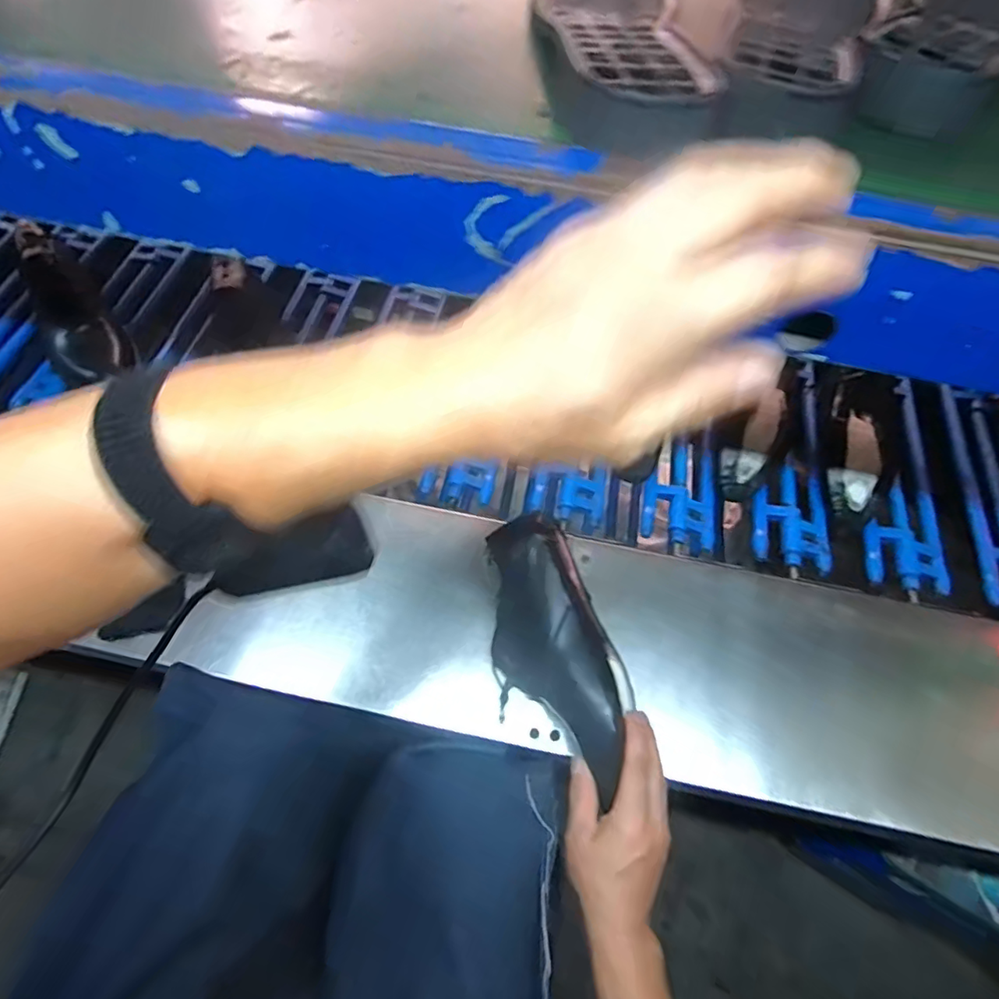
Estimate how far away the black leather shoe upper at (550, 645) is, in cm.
51.1
